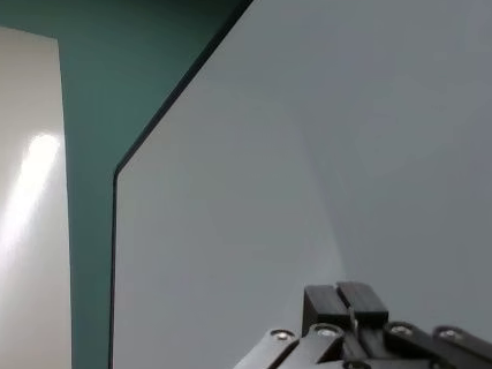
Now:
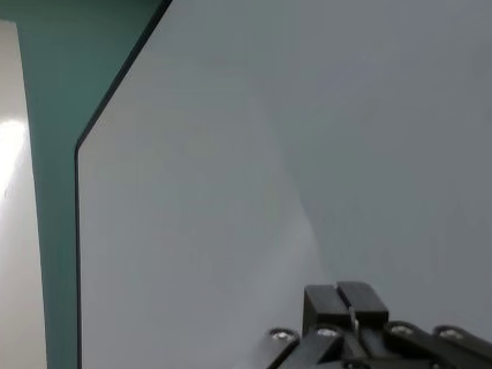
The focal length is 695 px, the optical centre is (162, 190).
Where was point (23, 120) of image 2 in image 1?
[59, 137]
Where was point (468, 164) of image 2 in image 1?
out of view
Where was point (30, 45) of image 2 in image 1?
[69, 62]
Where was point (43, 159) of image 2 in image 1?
[76, 176]
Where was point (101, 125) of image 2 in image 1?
[141, 150]
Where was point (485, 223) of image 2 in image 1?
out of view
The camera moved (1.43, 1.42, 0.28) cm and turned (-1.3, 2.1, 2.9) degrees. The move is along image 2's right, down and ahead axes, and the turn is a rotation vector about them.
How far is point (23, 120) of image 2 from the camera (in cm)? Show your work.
In image 1: (59, 137)
Lens distortion: small
With the camera's turn undone = (59, 137) rotated by (1.3, -2.1, -2.9) degrees = (30, 127)
Shift in x = 30 - 23 = 7 px, too small to triangulate
Depth by eye ≈ 157.0 cm
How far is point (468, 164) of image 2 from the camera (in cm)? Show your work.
In image 1: out of view, so can't triangulate
Depth by eye ≈ 32.0 cm
